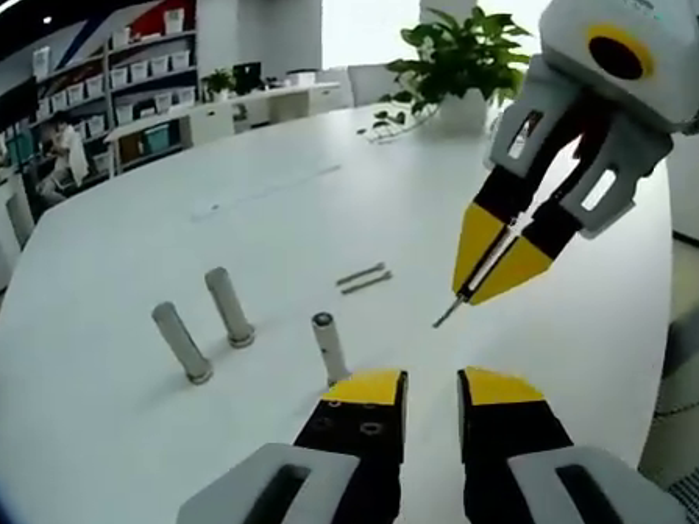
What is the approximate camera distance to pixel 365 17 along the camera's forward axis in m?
3.14

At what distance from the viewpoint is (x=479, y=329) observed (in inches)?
9.61

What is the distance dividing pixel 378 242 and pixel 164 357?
0.847ft

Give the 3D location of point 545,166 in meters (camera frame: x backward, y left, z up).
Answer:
(-0.133, -0.092, 0.045)

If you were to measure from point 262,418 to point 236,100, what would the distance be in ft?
10.26

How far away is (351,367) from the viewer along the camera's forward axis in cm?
23.3

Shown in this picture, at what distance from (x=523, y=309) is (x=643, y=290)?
0.472ft

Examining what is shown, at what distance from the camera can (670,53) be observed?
47 mm

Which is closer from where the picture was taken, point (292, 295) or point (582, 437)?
point (582, 437)

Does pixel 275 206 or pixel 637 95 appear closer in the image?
pixel 637 95

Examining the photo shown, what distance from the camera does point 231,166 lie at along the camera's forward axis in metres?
0.71

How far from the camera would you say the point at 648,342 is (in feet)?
0.61

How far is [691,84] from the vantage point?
0.05 m

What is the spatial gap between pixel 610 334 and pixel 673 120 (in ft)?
0.67

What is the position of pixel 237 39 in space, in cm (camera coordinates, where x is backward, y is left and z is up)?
(-438.6, 209.2, 352.5)

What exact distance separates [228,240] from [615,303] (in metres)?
0.44

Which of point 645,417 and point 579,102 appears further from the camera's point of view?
point 645,417

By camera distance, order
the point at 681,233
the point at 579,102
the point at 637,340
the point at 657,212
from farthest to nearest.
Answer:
the point at 681,233 > the point at 657,212 > the point at 637,340 > the point at 579,102

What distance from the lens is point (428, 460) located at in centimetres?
16.5

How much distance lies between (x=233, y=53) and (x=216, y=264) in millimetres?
5582

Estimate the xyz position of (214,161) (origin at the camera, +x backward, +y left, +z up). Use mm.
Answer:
(-768, 355, 240)

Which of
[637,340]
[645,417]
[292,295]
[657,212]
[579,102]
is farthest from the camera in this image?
[657,212]

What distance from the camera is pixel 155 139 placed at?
3.81 meters
